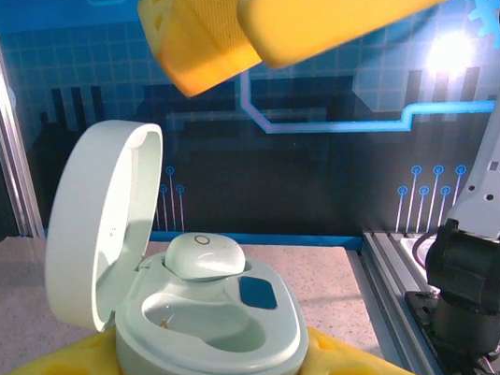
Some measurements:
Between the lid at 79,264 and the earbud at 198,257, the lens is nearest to the lid.
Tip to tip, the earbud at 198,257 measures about 0.02m.
